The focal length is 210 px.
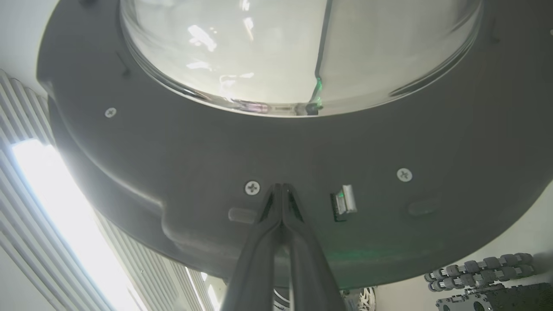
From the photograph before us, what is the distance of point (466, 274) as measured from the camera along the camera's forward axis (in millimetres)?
387

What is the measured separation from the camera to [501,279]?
34.6 centimetres

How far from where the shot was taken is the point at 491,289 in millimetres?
364

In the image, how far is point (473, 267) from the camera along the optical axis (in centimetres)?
38.1

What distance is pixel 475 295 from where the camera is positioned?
0.375 metres

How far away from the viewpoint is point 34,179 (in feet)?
3.116
